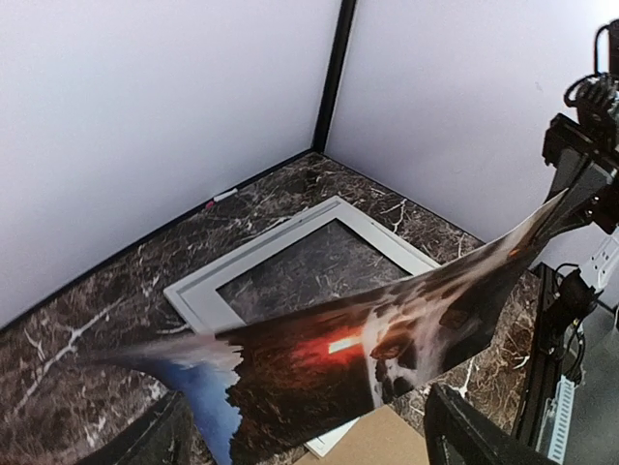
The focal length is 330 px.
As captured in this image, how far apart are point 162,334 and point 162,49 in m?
0.43

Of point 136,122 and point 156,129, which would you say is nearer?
point 136,122

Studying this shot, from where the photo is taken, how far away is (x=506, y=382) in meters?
0.45

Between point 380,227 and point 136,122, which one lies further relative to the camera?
point 380,227

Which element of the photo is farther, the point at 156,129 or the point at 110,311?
the point at 156,129

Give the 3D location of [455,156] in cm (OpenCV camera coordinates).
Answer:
(38.7, -19.4, 76.1)

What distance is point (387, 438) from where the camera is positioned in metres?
0.38

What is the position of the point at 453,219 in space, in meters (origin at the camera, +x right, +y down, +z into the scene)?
(0.414, -0.039, 0.842)

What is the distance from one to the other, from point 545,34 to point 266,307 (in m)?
0.79

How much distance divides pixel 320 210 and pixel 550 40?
653 mm

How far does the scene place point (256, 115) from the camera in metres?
0.70

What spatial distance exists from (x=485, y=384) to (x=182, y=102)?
0.70m

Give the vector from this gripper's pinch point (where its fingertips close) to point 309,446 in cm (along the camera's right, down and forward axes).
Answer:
(0.7, 20.7, 26.0)

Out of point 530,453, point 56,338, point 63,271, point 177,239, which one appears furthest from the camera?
point 177,239

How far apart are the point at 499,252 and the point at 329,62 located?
2.515 feet

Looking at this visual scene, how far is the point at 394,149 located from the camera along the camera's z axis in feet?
2.83

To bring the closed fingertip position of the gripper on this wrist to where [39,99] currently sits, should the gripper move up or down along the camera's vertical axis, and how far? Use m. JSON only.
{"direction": "up", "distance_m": 0.228}

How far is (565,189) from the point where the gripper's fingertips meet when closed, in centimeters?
23.8

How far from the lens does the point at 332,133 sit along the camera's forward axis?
959 millimetres

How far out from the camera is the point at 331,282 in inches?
22.64

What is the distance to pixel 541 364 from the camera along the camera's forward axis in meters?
0.48

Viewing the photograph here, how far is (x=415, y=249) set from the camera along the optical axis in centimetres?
65.5

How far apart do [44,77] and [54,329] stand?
36.5 centimetres

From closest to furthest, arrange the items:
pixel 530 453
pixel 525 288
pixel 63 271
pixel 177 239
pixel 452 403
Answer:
pixel 530 453 → pixel 452 403 → pixel 63 271 → pixel 177 239 → pixel 525 288

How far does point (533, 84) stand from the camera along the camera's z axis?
1.828 ft

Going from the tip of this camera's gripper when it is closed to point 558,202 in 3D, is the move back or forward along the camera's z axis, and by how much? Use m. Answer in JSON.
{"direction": "forward", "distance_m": 0.105}

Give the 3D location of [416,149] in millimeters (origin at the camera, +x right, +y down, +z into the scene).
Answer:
(303, -221, 821)
